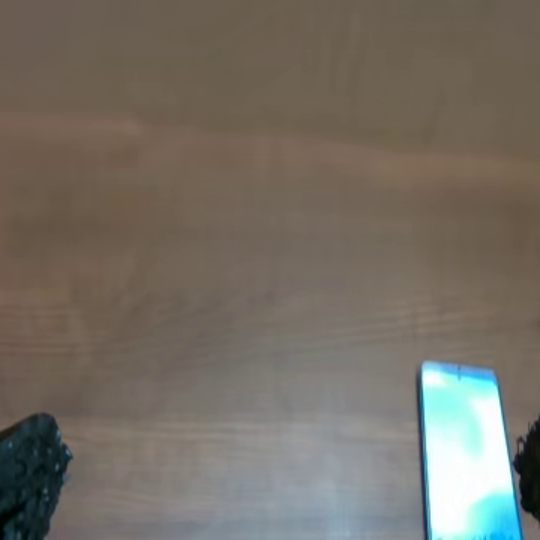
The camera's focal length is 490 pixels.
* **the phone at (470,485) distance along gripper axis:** 8 inches
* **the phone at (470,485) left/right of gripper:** right
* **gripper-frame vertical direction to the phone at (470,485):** down
